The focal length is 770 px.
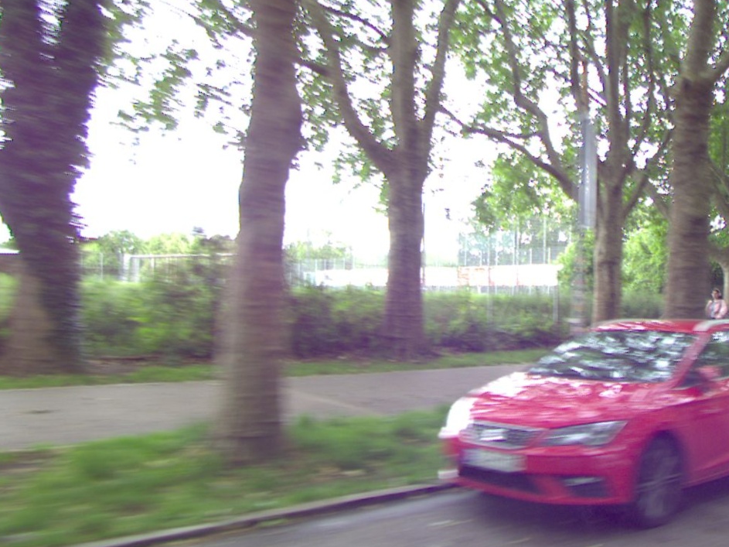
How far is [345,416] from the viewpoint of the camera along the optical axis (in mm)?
9095

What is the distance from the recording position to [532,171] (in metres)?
24.8

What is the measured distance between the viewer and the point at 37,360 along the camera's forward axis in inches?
496

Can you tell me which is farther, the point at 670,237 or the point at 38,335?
the point at 38,335

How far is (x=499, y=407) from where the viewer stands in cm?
565

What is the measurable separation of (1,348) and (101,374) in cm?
193

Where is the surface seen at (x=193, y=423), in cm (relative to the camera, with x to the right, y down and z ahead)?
(-168, 144, 779)

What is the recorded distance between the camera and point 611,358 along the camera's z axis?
7383 mm

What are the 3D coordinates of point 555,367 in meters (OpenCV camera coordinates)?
(1.71, 0.81, 6.70)

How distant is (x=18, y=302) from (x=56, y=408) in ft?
12.2

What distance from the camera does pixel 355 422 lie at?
349 inches

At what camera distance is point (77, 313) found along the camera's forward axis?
513 inches

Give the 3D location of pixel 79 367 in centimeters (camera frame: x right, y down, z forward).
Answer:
(-452, 145, 1274)

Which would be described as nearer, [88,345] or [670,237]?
[670,237]

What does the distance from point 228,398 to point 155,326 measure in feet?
28.2

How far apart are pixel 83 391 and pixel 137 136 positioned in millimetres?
8440

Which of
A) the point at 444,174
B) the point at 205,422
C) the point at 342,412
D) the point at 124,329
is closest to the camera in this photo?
the point at 205,422

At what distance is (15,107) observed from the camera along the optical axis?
41.8ft

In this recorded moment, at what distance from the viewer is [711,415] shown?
18.6ft

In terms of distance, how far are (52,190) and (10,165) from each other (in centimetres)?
66

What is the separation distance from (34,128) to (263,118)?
705 centimetres

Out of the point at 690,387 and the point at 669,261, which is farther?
the point at 669,261

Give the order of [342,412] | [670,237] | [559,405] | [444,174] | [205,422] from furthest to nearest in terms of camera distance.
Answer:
1. [444,174]
2. [670,237]
3. [342,412]
4. [205,422]
5. [559,405]
